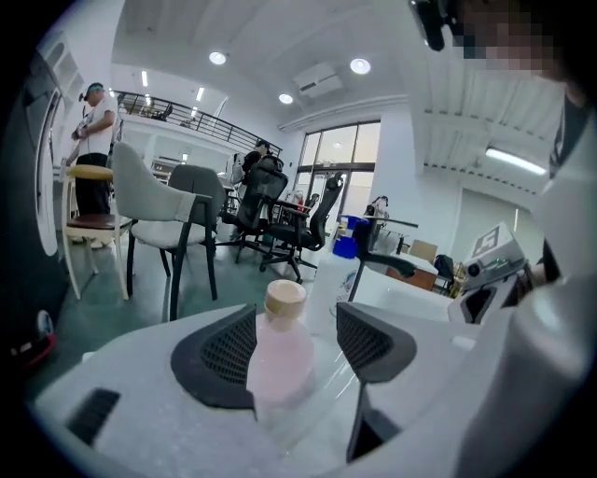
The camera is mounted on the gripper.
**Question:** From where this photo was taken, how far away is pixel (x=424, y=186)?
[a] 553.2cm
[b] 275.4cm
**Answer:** b

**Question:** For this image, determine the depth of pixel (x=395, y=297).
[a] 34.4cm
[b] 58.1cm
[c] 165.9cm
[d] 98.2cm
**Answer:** a

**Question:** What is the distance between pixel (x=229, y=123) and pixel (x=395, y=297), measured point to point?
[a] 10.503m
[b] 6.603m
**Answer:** b

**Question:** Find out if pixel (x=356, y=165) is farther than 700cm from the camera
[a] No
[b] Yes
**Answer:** a

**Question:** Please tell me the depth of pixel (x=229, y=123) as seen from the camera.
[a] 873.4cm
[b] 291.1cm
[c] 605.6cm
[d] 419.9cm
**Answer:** d

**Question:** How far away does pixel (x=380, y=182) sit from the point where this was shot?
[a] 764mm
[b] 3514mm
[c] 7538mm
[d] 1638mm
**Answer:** b

